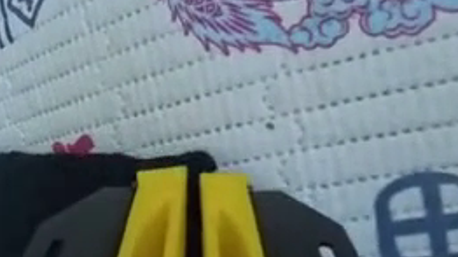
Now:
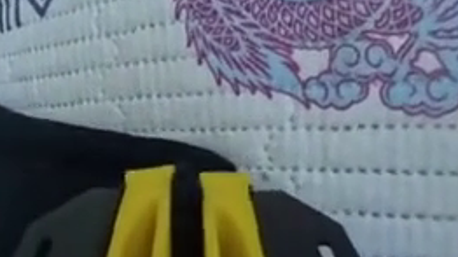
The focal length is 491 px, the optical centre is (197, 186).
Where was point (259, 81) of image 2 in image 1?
[246, 38]
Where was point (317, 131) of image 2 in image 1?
[309, 72]
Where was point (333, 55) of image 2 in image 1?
[309, 0]
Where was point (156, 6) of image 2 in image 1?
out of view
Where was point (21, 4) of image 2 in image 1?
[10, 20]
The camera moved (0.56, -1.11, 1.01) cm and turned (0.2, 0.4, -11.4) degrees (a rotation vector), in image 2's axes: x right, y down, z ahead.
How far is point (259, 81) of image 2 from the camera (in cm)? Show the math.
In image 1: (246, 38)
Lens distortion: small
Without the rotation = (246, 38) rotated by (-0.2, -0.4, 11.4) degrees = (271, 52)
Parallax in y = 52 - 81 = -29 px
Pixels from centre = 52 - 186 = -134 px
Depth = (focal length * move down - pixels from centre * move ahead) / parallax = (491 * (-1.11) - (-134) * 1.01) / (-29) = (-545.01 - (-135.34)) / (-29) = -409.67 / (-29) = 14.1 cm
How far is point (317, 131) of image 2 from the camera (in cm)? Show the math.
In image 1: (309, 72)
Lens distortion: small
Without the rotation = (309, 72) rotated by (-0.2, -0.4, 11.4) degrees = (325, 98)
Parallax in y = 98 - 131 = -33 px
Pixels from centre = 98 - 186 = -88 px
Depth = (focal length * move down - pixels from centre * move ahead) / parallax = (491 * (-1.11) - (-88) * 1.01) / (-33) = (-545.01 - (-88.88)) / (-33) = -456.13 / (-33) = 13.8 cm
